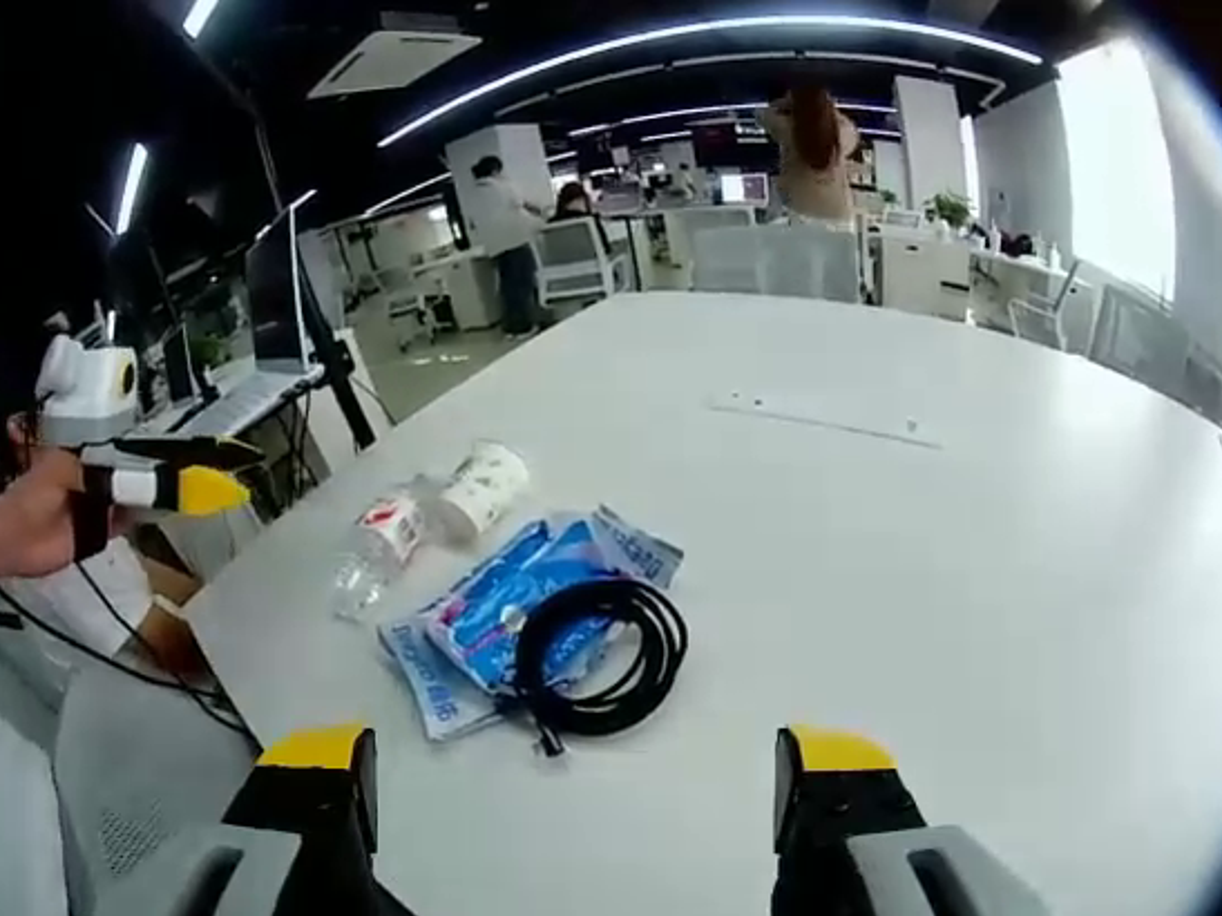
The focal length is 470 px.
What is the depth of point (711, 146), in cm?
244.1
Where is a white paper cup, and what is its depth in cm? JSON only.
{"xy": [488, 481], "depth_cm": 41.4}
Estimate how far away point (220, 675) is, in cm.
35.9
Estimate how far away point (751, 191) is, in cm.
257.1
